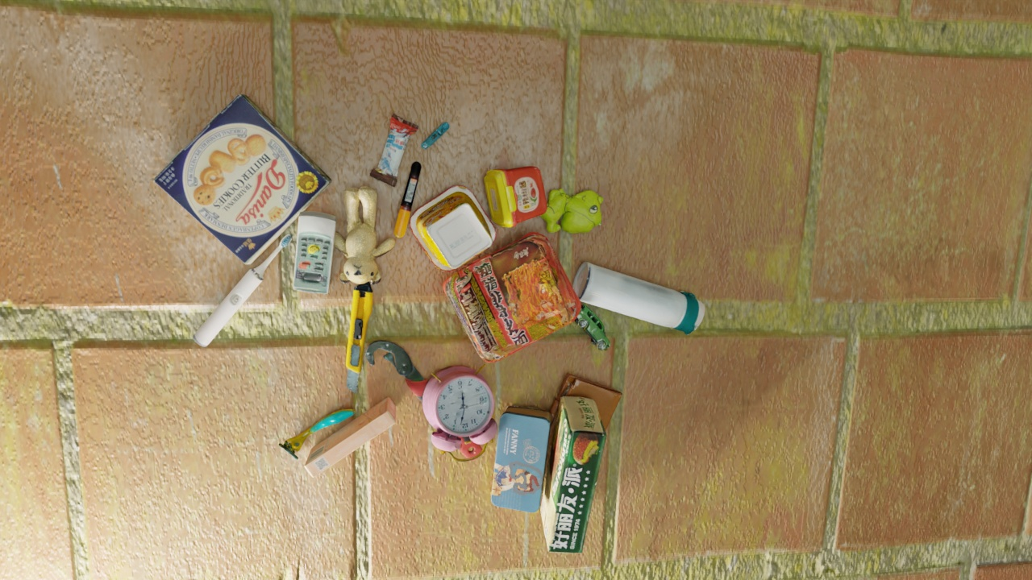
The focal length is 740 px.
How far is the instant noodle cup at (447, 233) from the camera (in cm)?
113.9
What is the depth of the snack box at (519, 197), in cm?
117.1
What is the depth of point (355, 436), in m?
1.181
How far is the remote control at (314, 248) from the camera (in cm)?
113.9
